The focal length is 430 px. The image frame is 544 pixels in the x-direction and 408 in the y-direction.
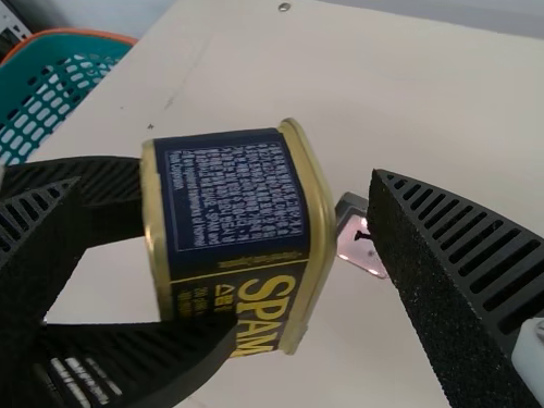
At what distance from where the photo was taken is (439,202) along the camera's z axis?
10.0 cm

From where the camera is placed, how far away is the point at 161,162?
0.127 meters

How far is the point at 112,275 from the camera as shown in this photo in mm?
389

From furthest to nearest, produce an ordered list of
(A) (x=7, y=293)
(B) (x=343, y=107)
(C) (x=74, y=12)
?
(C) (x=74, y=12) > (B) (x=343, y=107) > (A) (x=7, y=293)

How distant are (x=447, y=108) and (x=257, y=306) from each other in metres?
0.300

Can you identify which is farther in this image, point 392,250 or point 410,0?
point 410,0

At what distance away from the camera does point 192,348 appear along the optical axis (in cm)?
12.5

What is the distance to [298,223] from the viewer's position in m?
0.118

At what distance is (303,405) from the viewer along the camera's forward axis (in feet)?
0.943

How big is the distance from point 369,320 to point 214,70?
326 millimetres

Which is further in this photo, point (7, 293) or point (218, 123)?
point (218, 123)

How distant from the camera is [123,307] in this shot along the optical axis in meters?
0.370

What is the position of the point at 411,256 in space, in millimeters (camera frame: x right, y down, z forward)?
(32, 12, 99)

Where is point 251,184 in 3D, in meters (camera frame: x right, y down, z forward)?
(-0.006, -0.006, 0.124)

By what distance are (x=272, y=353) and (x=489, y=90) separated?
279mm

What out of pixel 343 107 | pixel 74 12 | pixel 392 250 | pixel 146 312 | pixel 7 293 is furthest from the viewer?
pixel 74 12

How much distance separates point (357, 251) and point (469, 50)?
22.0 cm

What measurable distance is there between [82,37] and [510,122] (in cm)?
63.8

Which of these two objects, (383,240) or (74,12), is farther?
(74,12)

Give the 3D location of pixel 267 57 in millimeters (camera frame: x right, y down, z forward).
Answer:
(-6, -163, 469)

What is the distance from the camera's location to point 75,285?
39.5 centimetres

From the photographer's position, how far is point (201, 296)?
4.95 inches

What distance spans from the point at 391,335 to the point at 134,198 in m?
0.203
